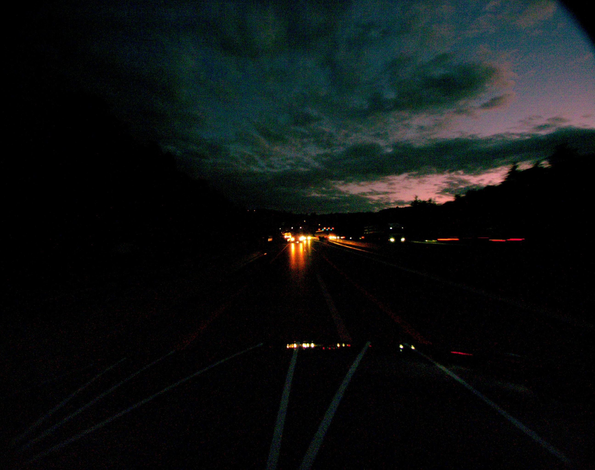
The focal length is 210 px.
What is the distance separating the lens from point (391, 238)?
130ft

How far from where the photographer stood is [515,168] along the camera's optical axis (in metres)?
37.5

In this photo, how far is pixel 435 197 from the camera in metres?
69.7

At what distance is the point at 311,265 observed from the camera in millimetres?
11489

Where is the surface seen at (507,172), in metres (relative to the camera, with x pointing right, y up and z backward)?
(37.85, 11.65, -37.83)

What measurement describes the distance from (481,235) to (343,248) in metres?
21.8

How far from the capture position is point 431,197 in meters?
73.4

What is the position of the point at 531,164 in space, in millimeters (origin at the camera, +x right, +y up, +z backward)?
(41657, 13019, -37321)

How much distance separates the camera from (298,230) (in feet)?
158

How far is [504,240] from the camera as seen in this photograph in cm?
2645

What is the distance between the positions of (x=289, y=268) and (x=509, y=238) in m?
30.5

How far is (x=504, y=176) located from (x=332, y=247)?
37663 mm

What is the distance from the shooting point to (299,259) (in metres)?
14.3

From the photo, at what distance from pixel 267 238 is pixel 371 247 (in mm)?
48682

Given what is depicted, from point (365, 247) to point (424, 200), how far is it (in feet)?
243

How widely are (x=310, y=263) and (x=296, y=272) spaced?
299 centimetres

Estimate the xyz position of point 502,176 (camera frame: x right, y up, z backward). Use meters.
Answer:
(37.88, 11.30, -38.85)

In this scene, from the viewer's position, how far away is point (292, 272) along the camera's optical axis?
31.0 ft
